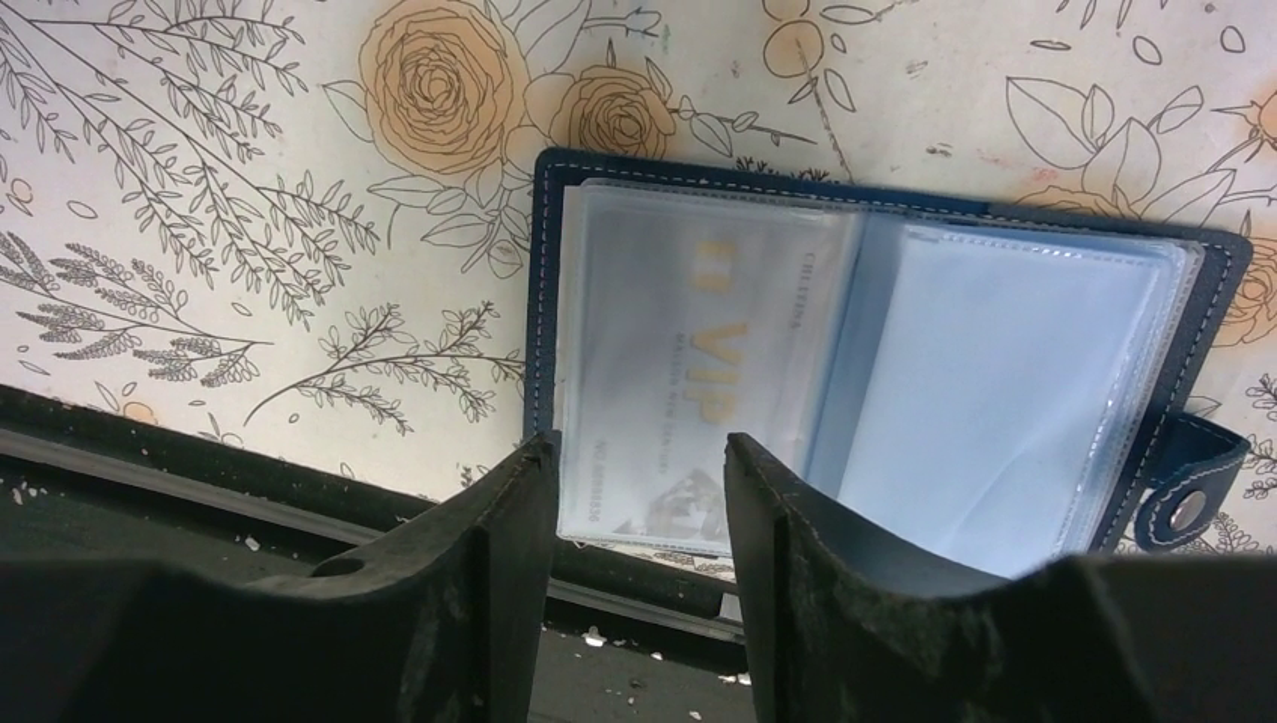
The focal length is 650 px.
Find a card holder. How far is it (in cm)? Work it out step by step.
Location: (946, 345)
Edge pixels: (529, 340), (1180, 412)
Span in pixels = sqrt((1180 - 529)**2 + (412 - 340)**2) = 655 px
True span ~ 15.5 cm
Distance = focal length * true span / span in pixels = 650 * 15.5 / 655 = 15.4 cm
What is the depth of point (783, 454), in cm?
16.0
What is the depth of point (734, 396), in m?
0.154
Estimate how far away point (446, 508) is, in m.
0.100
